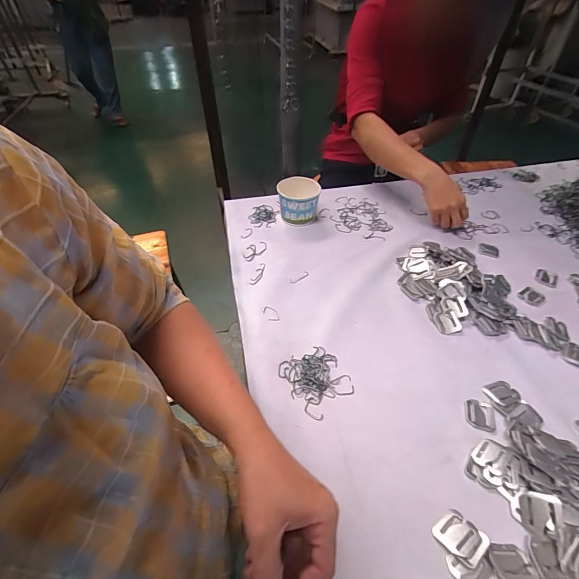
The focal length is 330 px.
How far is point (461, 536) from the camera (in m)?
0.340
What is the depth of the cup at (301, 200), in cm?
74.5
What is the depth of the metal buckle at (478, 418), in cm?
43.9
